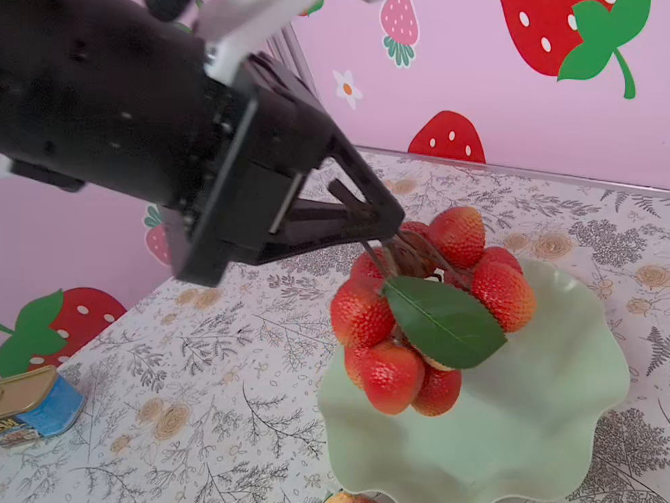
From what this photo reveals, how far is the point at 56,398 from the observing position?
554mm

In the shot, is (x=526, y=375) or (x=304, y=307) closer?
(x=526, y=375)

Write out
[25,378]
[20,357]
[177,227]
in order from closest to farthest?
[177,227] < [25,378] < [20,357]

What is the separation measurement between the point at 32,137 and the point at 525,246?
0.449m

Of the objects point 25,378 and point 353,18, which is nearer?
point 25,378

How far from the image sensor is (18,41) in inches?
4.82

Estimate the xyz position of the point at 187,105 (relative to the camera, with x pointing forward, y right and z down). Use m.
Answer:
(0.141, -0.039, -0.037)

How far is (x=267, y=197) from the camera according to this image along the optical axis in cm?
15.4

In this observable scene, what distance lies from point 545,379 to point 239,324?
37.0 cm

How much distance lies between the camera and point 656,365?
1.041 feet

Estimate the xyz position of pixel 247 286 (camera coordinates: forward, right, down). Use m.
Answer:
(0.639, -0.108, 0.045)

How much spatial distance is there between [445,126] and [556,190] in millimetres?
213

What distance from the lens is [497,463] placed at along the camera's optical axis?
0.313 m

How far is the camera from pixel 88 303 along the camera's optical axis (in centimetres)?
74.2

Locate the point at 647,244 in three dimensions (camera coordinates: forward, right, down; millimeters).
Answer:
(411, 315, -9)

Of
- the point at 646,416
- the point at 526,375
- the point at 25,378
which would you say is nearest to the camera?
the point at 646,416

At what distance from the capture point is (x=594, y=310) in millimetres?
313

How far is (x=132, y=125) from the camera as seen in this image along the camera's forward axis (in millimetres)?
138

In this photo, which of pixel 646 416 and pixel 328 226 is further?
pixel 646 416

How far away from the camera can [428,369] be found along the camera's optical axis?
239 mm

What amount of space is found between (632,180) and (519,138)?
0.156m

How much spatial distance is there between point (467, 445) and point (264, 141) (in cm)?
28.3

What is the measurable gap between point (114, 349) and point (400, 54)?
0.537m
